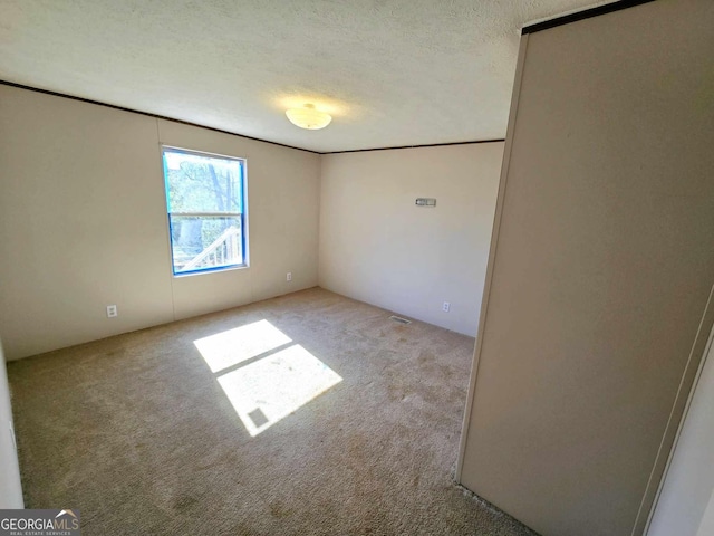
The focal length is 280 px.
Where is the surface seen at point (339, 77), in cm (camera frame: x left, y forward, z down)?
(11, 177, -119)

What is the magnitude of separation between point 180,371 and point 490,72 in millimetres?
3174

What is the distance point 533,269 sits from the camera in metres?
1.24

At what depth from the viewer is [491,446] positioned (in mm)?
1474

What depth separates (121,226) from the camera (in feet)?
9.50

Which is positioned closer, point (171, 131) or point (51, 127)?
point (51, 127)

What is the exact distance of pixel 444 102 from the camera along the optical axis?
6.84 ft

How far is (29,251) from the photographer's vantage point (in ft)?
8.04

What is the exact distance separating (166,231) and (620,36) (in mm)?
3794

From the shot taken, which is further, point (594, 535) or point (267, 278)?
point (267, 278)

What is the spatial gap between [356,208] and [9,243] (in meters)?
3.57

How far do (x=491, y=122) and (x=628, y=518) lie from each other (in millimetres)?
2657

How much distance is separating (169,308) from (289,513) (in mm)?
2828

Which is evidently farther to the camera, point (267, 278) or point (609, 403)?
point (267, 278)

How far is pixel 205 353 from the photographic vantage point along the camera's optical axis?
278 centimetres

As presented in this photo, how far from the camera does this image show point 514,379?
4.45 ft

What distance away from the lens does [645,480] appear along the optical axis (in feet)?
3.62

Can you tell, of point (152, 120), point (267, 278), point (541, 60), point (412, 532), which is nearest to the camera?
point (541, 60)

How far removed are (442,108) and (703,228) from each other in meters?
1.77

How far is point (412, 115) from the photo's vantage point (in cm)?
242

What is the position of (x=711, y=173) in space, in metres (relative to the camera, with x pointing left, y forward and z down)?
(-1.12, 0.90, -0.30)

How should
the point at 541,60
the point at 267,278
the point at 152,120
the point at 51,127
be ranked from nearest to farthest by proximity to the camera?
the point at 541,60
the point at 51,127
the point at 152,120
the point at 267,278

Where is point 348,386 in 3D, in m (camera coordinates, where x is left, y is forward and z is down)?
(0.07, 2.39, 1.00)
